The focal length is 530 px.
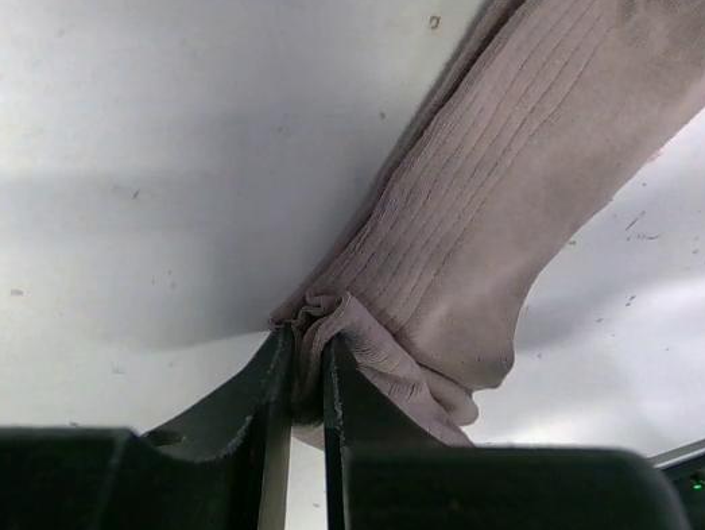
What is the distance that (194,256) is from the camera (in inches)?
5.12

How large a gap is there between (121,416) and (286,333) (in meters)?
0.06

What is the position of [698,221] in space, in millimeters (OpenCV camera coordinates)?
(139, -17, 216)

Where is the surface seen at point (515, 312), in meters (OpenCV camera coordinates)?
(0.058, 0.017, 0.191)

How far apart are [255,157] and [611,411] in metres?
0.28

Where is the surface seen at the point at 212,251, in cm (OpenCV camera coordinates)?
(-3.5, -0.3, 13.1)

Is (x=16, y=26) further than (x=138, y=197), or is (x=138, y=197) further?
(x=138, y=197)

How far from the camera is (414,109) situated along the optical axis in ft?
0.42

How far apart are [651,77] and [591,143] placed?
0.02m

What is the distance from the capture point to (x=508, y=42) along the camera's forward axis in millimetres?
126

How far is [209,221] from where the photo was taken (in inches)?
4.94

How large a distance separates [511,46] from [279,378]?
94mm

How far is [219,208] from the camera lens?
4.90 inches

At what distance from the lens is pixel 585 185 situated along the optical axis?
0.539ft

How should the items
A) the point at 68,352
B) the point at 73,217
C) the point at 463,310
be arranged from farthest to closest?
the point at 463,310
the point at 68,352
the point at 73,217

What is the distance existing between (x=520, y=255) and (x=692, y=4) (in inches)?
3.10

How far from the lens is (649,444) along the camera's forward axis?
38.3 cm

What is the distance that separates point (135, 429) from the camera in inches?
6.24

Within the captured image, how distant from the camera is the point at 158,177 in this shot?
0.11 m

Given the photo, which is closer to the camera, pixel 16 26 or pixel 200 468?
pixel 200 468

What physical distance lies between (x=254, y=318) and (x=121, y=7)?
0.09 meters

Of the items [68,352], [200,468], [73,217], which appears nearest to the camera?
[200,468]

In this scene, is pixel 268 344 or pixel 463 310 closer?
pixel 268 344
